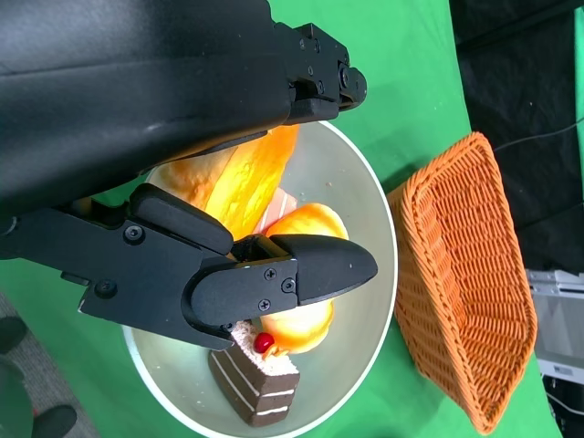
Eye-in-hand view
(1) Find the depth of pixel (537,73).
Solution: 71.7 centimeters.
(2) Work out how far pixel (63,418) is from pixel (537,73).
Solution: 123.0 centimeters.
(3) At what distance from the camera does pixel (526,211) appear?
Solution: 86.5 centimeters.
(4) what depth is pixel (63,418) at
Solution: 75.9 centimeters.
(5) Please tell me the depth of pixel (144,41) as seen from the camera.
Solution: 6.9 centimeters.
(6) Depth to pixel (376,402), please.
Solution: 39.7 centimeters.
